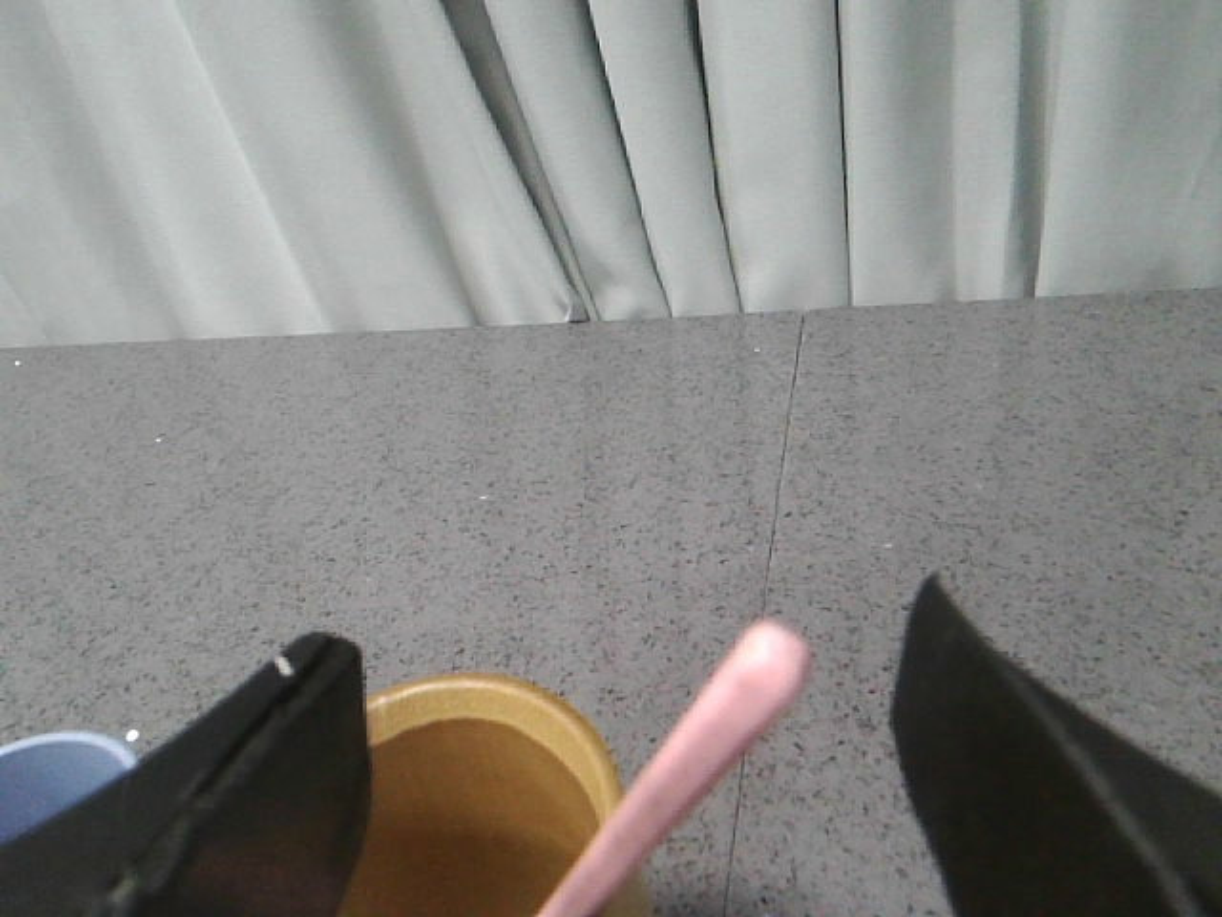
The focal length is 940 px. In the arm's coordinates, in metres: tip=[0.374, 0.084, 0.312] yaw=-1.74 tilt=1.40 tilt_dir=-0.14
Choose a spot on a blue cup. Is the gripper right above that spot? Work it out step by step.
Blue cup: at (48, 772)
Spot straight below the gripper: (653, 782)
Error right in the image ≈ -0.175 m
Error up in the image ≈ 0.091 m
Image right, in the arm's axes = (cos(yaw), sin(yaw)) = (cos(-1.74), sin(-1.74)) = (-0.168, -0.986)
Image up, in the arm's axes = (-sin(yaw), cos(yaw)) = (0.986, -0.168)
Move = error right × image right + error up × image up = -0.175 × (-0.168, -0.986) + 0.091 × (0.986, -0.168) = (0.119, 0.157) m
Goal = tip + move = (0.374, 0.084) + (0.119, 0.157) = (0.493, 0.241) m
Distance to move = √(0.119² + 0.157²) = 0.197 m
Lined up (within 0.02 m)? 0.197 ≥ 0.02, so no
